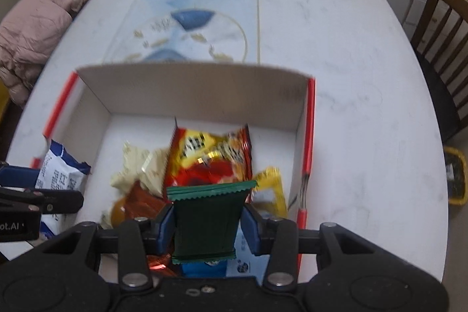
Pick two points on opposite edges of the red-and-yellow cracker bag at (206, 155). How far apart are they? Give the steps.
Actual size ≈ 8.8 cm
Opposite edges: (168, 157), (250, 154)
Apparent size = √((250 − 168)² + (157 − 154)²) = 82 px
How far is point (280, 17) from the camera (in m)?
0.393
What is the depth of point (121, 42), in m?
0.438
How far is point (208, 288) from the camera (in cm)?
5.5
